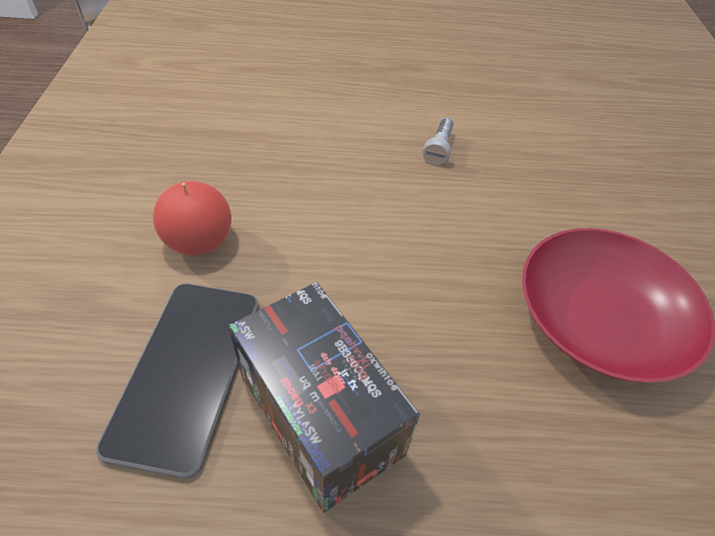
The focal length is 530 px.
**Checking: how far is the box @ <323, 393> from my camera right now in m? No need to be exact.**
0.33 metres

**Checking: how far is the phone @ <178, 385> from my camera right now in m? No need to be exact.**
0.40 metres

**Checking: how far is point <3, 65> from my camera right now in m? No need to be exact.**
1.81 metres

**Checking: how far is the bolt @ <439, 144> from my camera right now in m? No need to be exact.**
0.57 metres

